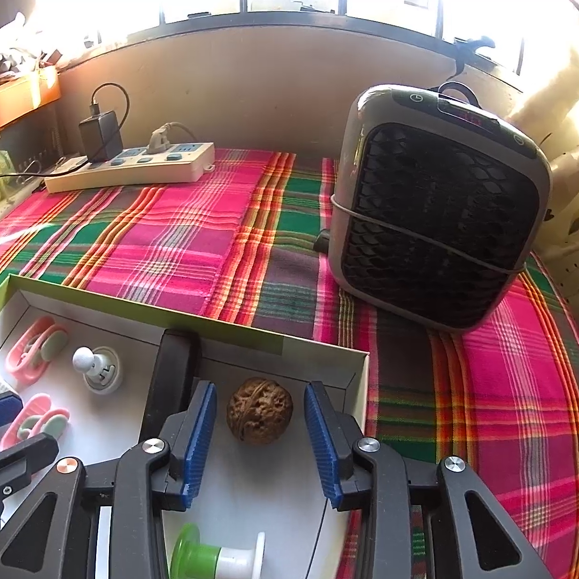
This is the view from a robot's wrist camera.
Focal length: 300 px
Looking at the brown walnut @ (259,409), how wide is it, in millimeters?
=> roughly 27mm
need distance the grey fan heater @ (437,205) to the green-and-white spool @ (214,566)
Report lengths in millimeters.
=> roughly 173mm
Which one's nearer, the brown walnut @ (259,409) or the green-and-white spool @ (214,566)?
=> the green-and-white spool
